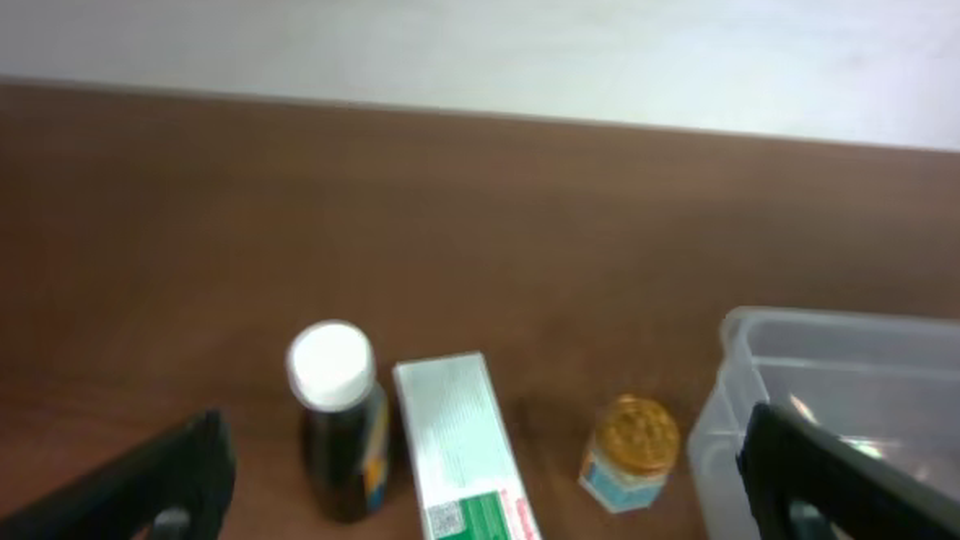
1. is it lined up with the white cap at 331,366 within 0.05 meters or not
No
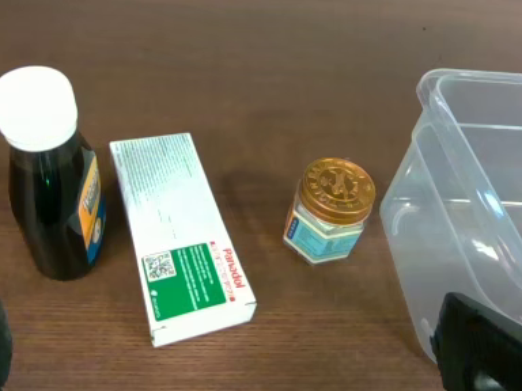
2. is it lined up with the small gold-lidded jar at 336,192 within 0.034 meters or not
No
